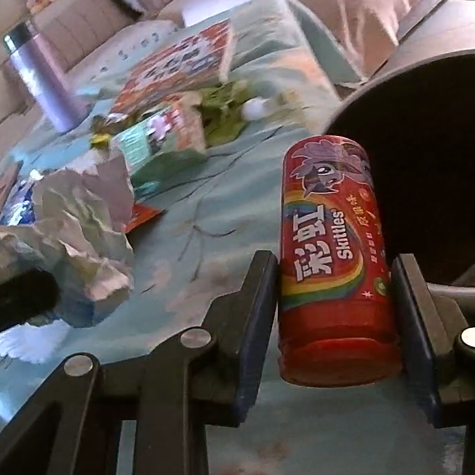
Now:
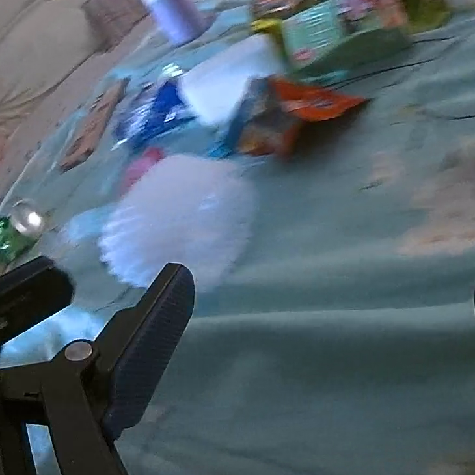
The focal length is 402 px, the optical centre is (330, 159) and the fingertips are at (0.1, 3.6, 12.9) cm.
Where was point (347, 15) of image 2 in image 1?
[154, 136]
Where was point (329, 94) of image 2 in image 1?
[139, 205]
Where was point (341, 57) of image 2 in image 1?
[149, 173]
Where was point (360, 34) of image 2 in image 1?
[159, 154]
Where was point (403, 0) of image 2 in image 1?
[200, 118]
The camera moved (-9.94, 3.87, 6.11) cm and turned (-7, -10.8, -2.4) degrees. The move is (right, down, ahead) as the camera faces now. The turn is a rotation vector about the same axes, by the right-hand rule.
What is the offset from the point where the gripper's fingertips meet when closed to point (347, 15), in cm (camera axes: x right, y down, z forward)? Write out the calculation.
Match in image 1: (154, 136)
Lens distortion: too large to triangulate
Depth ~ 27.8 cm
Right of the camera ~ 1.3 cm
Down from the camera ~ -10.4 cm
Offset = (right, down, depth) - fingertips = (1.3, -10.4, 27.8) - (0.1, 3.6, 12.9) = (1.2, -14.0, 14.9) cm
Would closing now pinch that exact spot? no
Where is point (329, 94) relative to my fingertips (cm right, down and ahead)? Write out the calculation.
Match in image 1: (139, 205)
Lens distortion: too large to triangulate
Depth ~ 26.7 cm
Right of the camera = (x - centre x) * depth / focal length = (329 - 330) * 26.7 / 402 = -0.1 cm
Down from the camera = (y - centre y) * depth / focal length = (94 - 159) * 26.7 / 402 = -4.3 cm
Offset = (right, down, depth) - fingertips = (-0.1, -4.3, 26.7) - (0.1, 3.6, 12.9) = (-0.2, -7.9, 13.8) cm
Would closing now pinch that exact spot? no
